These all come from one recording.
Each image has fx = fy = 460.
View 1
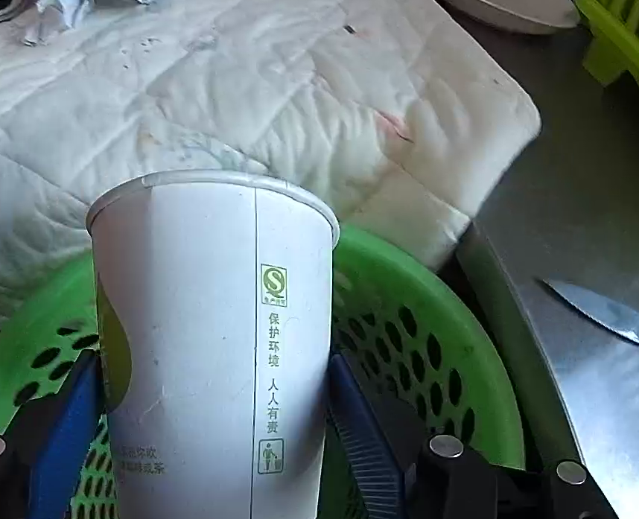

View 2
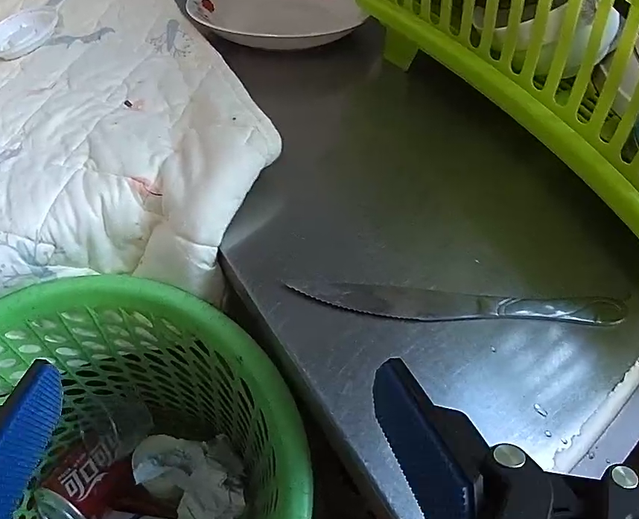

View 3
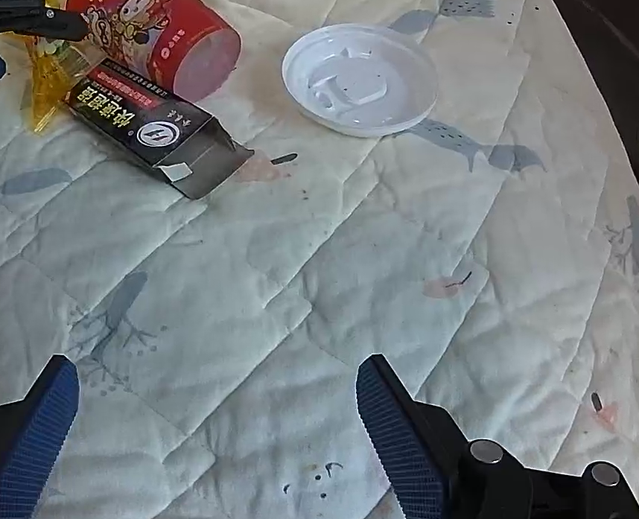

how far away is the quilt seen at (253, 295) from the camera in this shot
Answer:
203 mm
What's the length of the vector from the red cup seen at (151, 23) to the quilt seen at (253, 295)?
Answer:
163 mm
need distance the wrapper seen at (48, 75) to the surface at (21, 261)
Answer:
122 mm
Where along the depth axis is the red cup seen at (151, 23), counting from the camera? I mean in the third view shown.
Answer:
222 mm
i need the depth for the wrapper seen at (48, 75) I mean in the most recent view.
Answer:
232 mm
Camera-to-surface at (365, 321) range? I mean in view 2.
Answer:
239 mm
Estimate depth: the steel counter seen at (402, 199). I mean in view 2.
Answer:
291 mm
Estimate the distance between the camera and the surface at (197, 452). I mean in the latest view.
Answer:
167 mm
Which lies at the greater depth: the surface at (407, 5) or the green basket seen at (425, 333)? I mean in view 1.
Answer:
The surface at (407, 5)
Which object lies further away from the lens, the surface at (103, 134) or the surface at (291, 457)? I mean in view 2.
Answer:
The surface at (103, 134)
